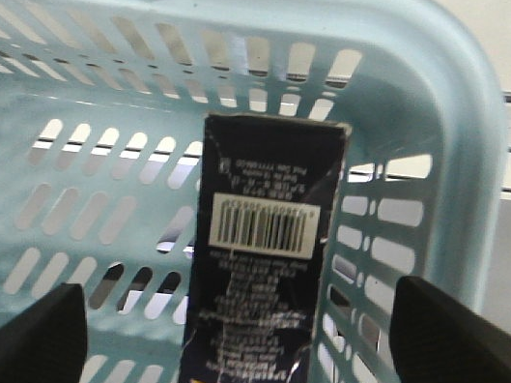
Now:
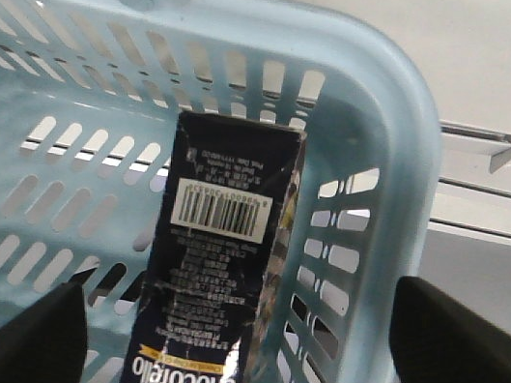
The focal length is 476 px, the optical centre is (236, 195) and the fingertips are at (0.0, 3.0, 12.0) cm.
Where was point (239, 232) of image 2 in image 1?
[286, 249]
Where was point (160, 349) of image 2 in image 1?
out of view
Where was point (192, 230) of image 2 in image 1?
[235, 252]
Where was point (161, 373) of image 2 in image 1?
out of view
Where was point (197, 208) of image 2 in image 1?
[237, 226]
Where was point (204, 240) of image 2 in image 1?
[249, 262]
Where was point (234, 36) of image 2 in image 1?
[255, 19]
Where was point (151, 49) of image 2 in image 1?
[160, 42]
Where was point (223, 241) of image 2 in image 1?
[270, 260]
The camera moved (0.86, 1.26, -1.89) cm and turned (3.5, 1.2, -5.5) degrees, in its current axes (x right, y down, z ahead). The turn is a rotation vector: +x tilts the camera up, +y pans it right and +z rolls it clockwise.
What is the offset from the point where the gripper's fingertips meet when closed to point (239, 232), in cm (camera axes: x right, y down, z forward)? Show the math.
In image 1: (286, 249)
Lens distortion: small
Without the rotation = (286, 249) rotated by (-3.5, -1.2, 5.5) degrees = (270, 283)
Shift in y = 283 - 232 = 51 px
Pixels from centre = 283 - 195 = 88 px
Depth = (focal length × move down - pixels from centre × move ahead) / shift = (476 × 1.26 - 88 × (-1.89)) / 51 = (599.76 - (-166.32)) / 51 = 766.08 / 51 = 15.0 cm
Right of the camera = (x - centre x) × depth / focal length = (239 - 236) × 15.0 / 476 = 0.1 cm
Down from the camera = (y - centre y) × depth / focal length = (232 - 195) × 15.0 / 476 = 1.2 cm
From the fingertips = (right, down, depth) - fingertips = (0.1, 1.2, 15.0) - (0.0, 3.0, 12.0) = (0.1, -1.8, 3.0) cm
Would closing now pinch that exact spot? no
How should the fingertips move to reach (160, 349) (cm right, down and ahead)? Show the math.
In image 1: out of view, so can't triangulate
Estimated depth ≈ 14.7 cm
Right of the camera = (x - centre x) × depth / focal length = (160 - 236) × 14.7 / 476 = -2.3 cm
Down from the camera = (y - centre y) × depth / focal length = (349 - 195) × 14.7 / 476 = 4.8 cm
From the fingertips = (right, down, depth) - fingertips = (-2.3, 4.8, 14.7) - (0.0, 3.0, 12.0) = (-2.3, 1.8, 2.7) cm
Would closing now pinch that exact spot? no
